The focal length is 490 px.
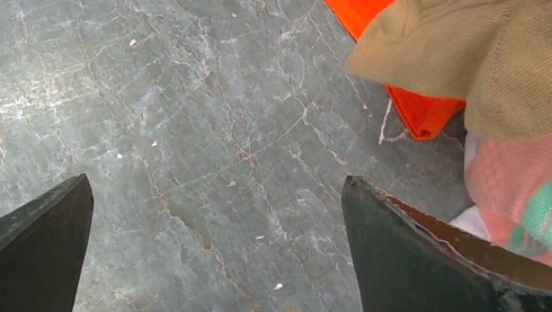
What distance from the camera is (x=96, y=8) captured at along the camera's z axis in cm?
32.1

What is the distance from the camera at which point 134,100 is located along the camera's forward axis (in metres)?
0.318

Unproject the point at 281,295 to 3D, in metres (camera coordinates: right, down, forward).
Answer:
(0.002, 0.090, 0.321)

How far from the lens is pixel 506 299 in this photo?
69 mm

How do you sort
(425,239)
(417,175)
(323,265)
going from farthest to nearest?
(417,175) > (323,265) > (425,239)

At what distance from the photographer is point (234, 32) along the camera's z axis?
0.342 meters

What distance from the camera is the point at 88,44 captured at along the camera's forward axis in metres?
0.316

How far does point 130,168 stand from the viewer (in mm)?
310

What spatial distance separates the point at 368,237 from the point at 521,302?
6.2 centimetres

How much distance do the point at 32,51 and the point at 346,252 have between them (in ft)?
0.820

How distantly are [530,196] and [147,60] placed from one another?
23.8 centimetres

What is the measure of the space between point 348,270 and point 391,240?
0.231m

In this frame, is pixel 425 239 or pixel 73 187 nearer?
pixel 425 239

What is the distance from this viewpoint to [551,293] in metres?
0.066

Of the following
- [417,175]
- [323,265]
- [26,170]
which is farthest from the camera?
[417,175]

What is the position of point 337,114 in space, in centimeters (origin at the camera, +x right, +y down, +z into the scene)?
(4.2, -3.0, 35.0)

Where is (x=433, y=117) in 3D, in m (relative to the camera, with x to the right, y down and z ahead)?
(0.107, -0.027, 0.348)

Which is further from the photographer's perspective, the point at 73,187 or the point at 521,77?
the point at 521,77

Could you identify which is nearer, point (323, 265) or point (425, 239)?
point (425, 239)

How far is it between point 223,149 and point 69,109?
0.105m

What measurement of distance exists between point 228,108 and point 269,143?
0.122ft

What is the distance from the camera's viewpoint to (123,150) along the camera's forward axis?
31.1 centimetres

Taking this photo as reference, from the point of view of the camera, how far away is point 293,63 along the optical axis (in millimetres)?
348
